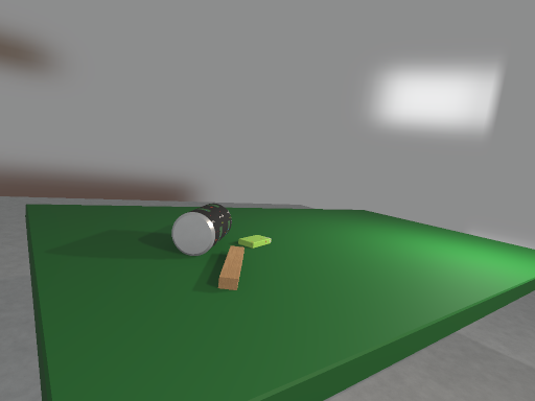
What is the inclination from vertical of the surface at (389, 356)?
About 0 degrees.

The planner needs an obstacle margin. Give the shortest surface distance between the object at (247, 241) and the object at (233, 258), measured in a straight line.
About 0.051 m.

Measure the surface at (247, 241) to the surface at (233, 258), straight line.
About 0.121 m.

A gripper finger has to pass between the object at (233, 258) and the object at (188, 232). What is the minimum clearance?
About 0.021 m.

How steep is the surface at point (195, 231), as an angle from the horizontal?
About 90 degrees.

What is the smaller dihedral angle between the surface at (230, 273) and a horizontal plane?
About 1 degree.

